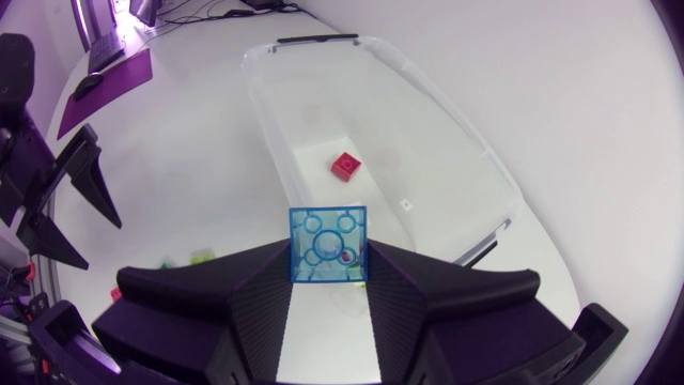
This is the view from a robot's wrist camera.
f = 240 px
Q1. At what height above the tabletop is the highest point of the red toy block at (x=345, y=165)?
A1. 25mm

